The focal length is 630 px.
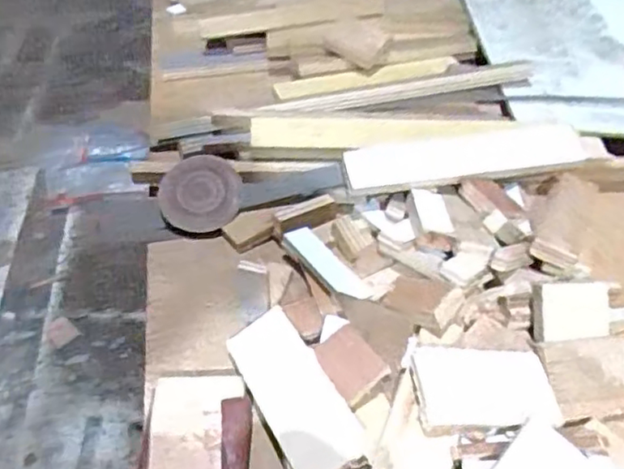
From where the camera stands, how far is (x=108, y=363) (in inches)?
56.24

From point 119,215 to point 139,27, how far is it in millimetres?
932

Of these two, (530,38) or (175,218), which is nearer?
(175,218)

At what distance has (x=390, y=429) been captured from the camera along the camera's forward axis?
46.8 centimetres

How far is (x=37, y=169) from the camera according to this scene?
1771 mm

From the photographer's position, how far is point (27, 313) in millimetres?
1507

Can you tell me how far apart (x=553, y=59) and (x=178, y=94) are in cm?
49.2

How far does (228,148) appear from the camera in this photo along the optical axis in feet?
2.241

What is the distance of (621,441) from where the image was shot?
1.595 feet

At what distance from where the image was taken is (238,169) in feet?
2.193

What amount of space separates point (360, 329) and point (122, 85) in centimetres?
183.4

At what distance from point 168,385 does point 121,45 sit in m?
1.882

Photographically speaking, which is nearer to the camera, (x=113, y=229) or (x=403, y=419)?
(x=403, y=419)

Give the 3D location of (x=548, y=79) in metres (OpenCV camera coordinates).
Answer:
(0.281, -0.185, 0.762)

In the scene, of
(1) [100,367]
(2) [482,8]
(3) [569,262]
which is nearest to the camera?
(3) [569,262]

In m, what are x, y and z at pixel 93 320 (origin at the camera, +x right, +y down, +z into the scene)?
(-0.537, 0.212, 1.513)

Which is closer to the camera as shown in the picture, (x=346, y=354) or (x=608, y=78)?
(x=346, y=354)

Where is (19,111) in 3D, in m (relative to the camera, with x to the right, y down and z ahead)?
(-0.959, -0.402, 1.992)

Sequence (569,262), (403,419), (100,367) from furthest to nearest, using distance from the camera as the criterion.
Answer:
(100,367) → (569,262) → (403,419)

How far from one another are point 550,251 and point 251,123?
0.321 m

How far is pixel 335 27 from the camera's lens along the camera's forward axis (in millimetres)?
797

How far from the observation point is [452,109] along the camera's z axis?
2.464ft

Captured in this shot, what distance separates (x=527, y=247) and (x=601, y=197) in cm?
17.1
